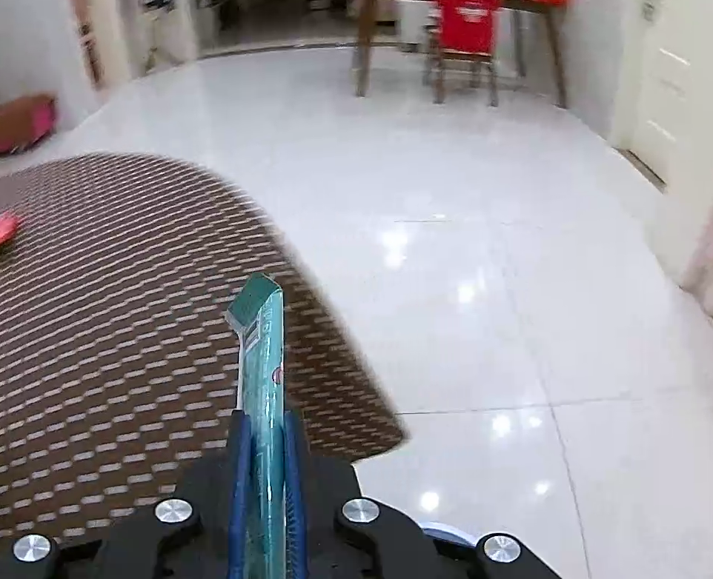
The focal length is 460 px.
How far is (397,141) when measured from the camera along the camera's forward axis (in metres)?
2.249

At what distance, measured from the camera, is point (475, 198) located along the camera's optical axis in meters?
1.812

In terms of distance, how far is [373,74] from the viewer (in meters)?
3.262

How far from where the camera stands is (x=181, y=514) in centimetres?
7.2

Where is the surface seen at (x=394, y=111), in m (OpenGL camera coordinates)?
(0.259, 1.058, -2.613)

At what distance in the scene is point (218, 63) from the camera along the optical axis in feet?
12.748

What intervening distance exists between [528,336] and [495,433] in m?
0.351

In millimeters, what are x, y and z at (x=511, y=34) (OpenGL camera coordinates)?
(1423, 2159, -3365)

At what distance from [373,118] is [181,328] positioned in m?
2.487

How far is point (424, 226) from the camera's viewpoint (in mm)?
1651

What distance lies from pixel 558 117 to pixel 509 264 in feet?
5.978

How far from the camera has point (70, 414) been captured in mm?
183

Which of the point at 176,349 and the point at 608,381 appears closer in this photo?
the point at 176,349

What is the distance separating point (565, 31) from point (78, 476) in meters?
3.492

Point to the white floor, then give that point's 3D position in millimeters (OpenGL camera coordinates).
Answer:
(524, 297), at (526, -19, -1369)

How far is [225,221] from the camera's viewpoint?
1.062ft

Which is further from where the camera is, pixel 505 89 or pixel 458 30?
pixel 505 89

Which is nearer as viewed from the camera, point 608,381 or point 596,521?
point 596,521
